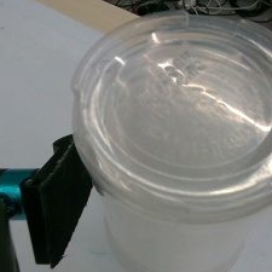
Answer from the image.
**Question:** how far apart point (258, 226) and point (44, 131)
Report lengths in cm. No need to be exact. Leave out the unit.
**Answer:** 22

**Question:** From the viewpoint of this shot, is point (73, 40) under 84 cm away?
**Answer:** Yes

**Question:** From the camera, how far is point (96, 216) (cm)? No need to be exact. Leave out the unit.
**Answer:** 22

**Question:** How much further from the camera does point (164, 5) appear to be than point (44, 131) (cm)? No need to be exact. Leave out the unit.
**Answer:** 111

